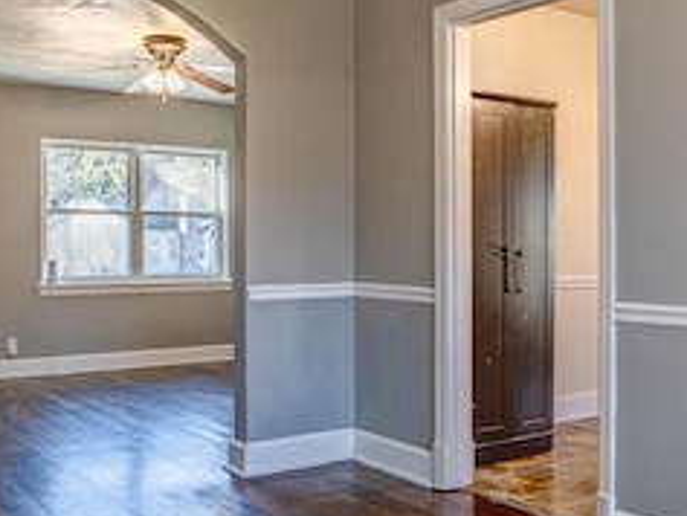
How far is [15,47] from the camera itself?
6.49 m

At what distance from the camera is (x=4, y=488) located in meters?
4.23

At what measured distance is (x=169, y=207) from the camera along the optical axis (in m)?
8.71

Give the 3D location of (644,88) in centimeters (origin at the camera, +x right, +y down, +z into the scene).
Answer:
(107, -60, 307)

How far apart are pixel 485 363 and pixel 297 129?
154 cm

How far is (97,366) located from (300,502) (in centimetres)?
473

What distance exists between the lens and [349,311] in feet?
15.2

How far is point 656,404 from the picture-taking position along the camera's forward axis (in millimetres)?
3049

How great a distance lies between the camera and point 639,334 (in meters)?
3.10

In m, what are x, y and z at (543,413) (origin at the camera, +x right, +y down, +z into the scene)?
(1.10, 0.85, 4.77)

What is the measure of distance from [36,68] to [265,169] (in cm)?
363

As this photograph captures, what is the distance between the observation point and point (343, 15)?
4642 mm

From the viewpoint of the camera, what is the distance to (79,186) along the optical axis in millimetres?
8214

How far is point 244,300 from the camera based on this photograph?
4358 millimetres

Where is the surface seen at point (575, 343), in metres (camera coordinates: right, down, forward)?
(1.47, 0.54, 5.48)

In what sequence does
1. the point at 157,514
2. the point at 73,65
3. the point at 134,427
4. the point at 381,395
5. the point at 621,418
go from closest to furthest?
the point at 621,418 → the point at 157,514 → the point at 381,395 → the point at 134,427 → the point at 73,65

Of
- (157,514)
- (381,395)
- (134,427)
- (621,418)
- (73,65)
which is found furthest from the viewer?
(73,65)

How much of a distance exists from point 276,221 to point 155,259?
14.6 feet

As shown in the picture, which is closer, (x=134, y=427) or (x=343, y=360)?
(x=343, y=360)

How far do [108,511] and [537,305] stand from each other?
2420 millimetres

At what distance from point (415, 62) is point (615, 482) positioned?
216 cm

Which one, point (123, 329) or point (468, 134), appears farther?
point (123, 329)
